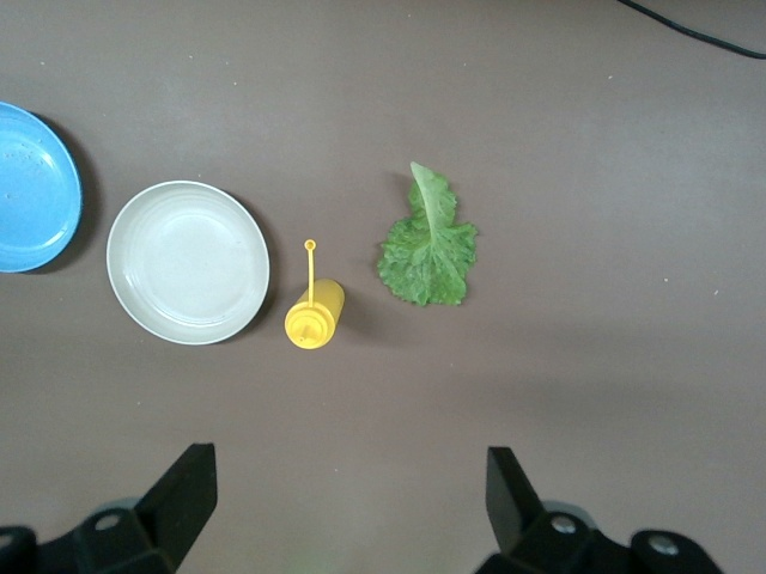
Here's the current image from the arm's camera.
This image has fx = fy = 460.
Q: Give me the depth of the yellow squeeze bottle. (Unit: meters)
A: 0.432 m
Q: What is the depth value of the leaf in meters?
A: 0.547 m
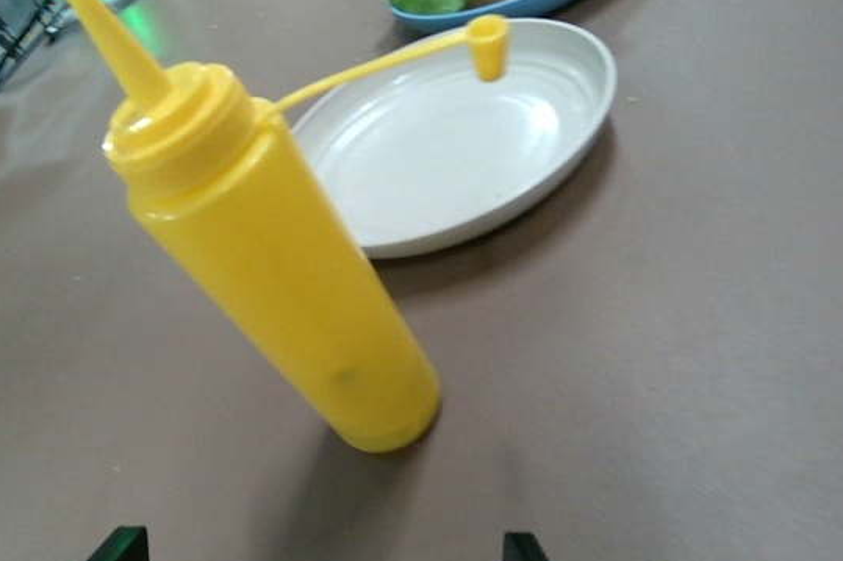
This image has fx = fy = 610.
Q: Give me the depth of the blue plate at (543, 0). (Unit: meters)
A: 0.387 m
Q: What is the depth value of the bottle in meters?
A: 0.143 m
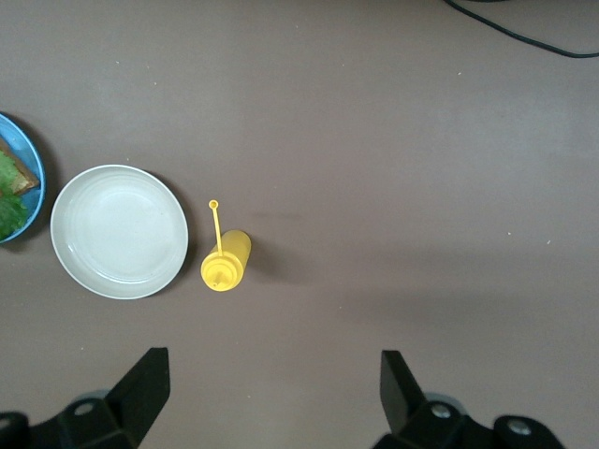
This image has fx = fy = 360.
Q: Give me the depth of the yellow squeeze bottle. (Unit: meters)
A: 0.412 m
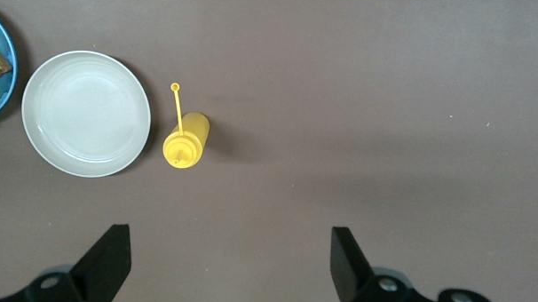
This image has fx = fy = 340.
Q: Give me the depth of the yellow squeeze bottle. (Unit: meters)
A: 0.417 m
